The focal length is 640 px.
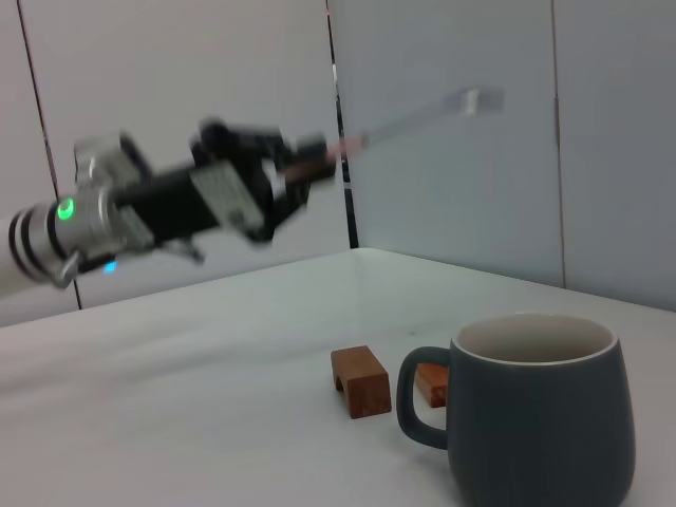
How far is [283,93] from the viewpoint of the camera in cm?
93.5

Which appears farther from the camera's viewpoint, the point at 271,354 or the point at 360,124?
the point at 360,124

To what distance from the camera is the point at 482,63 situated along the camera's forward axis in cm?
74.6

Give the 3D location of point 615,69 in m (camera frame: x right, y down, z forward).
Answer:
(0.254, -0.175, 0.608)

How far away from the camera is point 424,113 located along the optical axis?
850mm

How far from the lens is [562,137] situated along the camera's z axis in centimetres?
67.4

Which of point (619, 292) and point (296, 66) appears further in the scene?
point (296, 66)

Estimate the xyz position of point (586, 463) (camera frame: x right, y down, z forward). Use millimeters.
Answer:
(110, 95, 294)

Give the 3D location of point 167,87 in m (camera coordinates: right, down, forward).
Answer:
(-0.235, -0.222, 0.853)

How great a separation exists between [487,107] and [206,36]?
0.39 metres

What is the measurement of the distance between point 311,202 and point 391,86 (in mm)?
214

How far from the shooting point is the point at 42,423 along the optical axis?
0.49m

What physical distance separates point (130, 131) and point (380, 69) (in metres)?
0.35

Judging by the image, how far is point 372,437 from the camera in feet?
1.38

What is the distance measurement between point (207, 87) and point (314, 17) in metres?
0.20

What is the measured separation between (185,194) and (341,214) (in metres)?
0.57

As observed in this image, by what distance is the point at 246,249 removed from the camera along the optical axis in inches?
37.21

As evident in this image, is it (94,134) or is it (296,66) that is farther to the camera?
(296,66)

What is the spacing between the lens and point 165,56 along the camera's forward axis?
2.773ft

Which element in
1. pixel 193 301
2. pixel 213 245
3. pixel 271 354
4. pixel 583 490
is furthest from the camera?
pixel 213 245

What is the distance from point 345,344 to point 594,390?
0.33 meters

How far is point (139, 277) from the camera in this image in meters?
0.88

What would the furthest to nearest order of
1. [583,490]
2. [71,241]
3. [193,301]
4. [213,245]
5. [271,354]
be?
1. [213,245]
2. [193,301]
3. [271,354]
4. [71,241]
5. [583,490]
